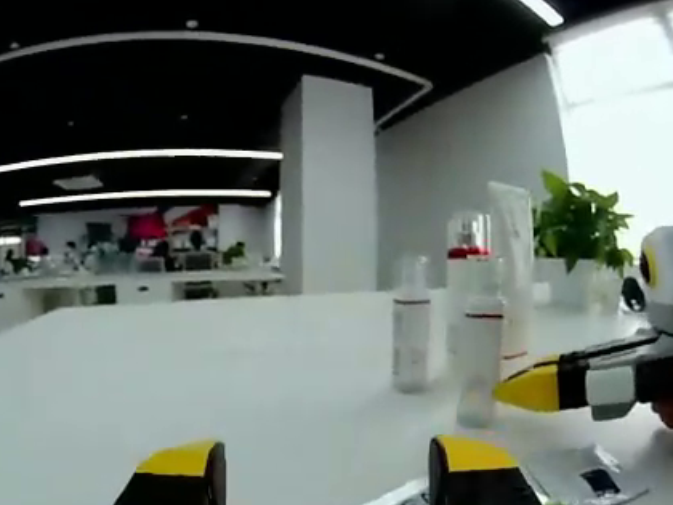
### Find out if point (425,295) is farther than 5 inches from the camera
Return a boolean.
true

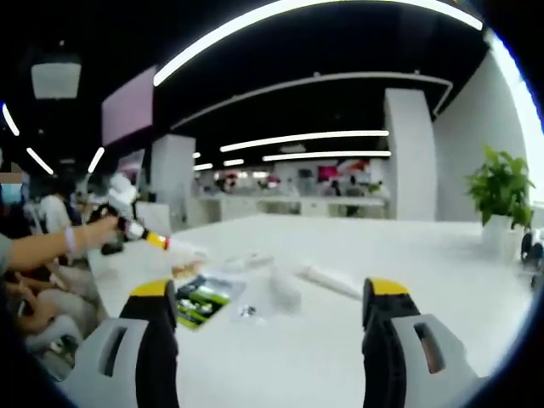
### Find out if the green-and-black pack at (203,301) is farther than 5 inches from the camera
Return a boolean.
true

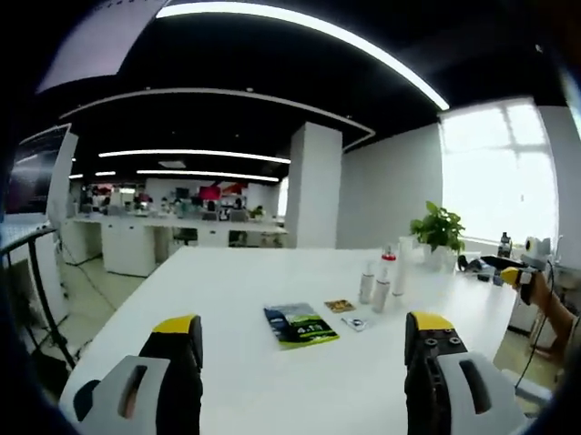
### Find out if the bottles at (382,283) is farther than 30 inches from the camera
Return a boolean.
false

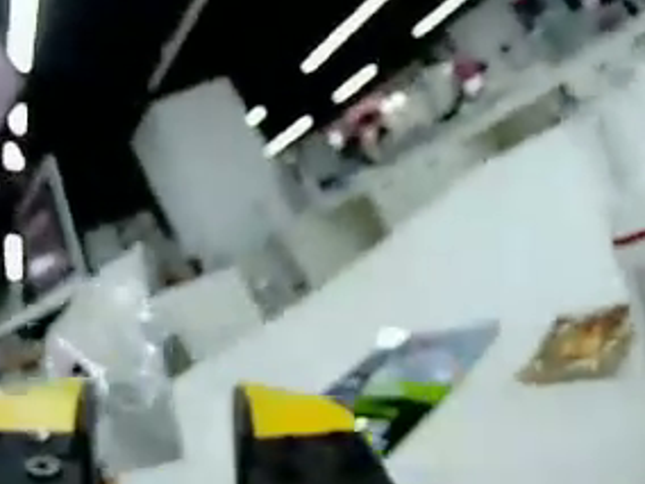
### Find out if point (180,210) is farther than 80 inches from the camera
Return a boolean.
true

